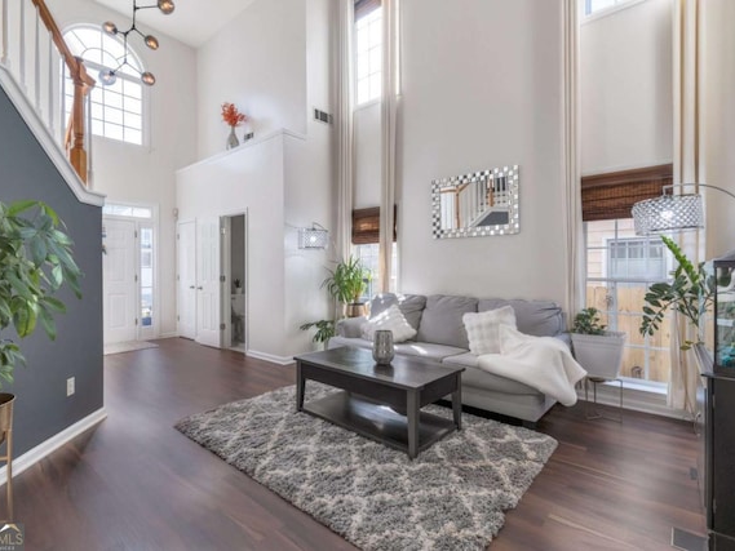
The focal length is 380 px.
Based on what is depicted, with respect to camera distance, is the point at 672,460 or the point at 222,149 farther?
the point at 222,149

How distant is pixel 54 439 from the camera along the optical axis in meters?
2.53

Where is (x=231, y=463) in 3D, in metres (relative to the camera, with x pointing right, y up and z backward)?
(-0.86, -1.19, -2.38)

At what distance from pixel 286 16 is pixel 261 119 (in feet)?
4.80

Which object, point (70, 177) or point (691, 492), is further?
point (70, 177)

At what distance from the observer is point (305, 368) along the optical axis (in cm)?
310

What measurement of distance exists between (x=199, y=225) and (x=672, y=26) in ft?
20.5

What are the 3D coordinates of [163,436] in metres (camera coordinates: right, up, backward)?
(-1.50, -1.19, -2.76)

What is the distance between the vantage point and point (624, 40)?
3395mm

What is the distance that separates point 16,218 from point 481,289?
12.6 feet

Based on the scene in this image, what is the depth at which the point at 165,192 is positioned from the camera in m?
6.74

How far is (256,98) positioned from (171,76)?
2168 mm

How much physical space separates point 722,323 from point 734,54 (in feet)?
8.51

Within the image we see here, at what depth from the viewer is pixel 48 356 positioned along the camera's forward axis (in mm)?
2477

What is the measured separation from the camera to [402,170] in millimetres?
4865

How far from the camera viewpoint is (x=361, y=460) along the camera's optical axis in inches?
94.4

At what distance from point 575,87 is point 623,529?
3.46 meters

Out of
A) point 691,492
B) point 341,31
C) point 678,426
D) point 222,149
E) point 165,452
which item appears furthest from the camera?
point 222,149

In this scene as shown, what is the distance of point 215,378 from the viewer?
420 centimetres

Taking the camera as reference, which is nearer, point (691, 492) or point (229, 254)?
point (691, 492)

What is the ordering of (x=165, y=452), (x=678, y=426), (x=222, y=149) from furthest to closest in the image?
(x=222, y=149), (x=678, y=426), (x=165, y=452)

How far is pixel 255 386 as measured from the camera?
3928 mm

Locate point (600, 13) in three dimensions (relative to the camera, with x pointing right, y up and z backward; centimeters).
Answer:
(208, 235, -350)
